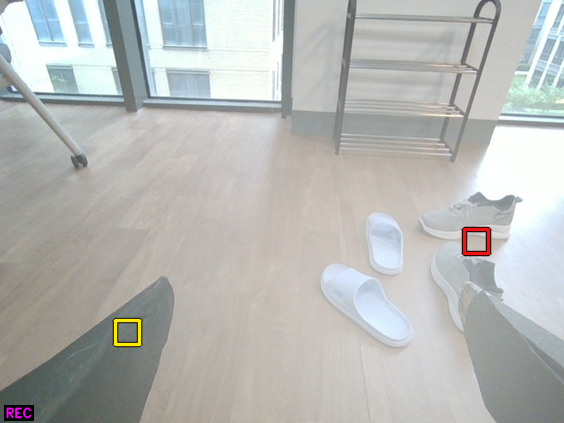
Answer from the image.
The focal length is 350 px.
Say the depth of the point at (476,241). 0.960 metres
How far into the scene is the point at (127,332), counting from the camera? 0.076 metres
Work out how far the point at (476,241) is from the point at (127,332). 1.052 metres
